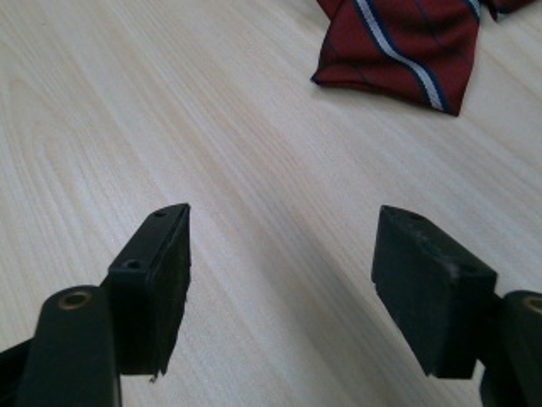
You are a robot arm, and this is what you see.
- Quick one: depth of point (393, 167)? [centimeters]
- Around 15.1cm.
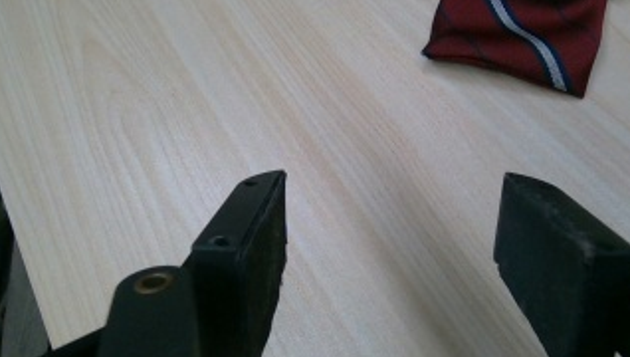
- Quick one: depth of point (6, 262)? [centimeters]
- Around 29.0cm.
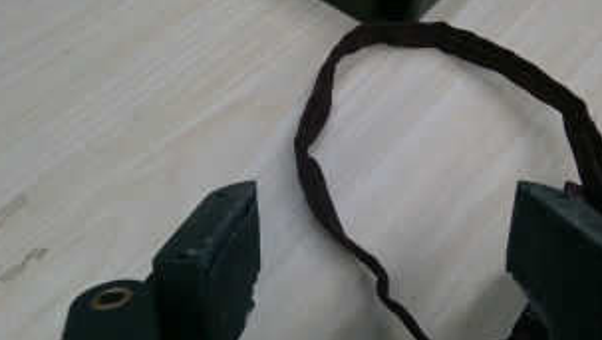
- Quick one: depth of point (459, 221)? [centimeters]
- Around 16.3cm.
